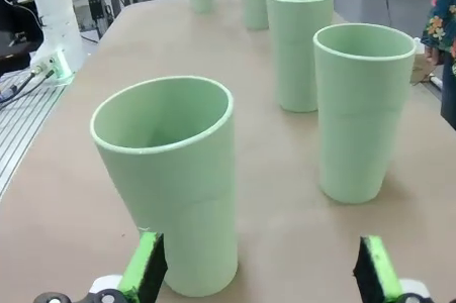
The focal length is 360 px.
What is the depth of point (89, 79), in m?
0.676
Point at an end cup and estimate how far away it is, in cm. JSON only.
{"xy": [173, 180], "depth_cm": 19.5}
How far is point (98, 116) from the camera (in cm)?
21.9
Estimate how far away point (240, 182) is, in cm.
39.8
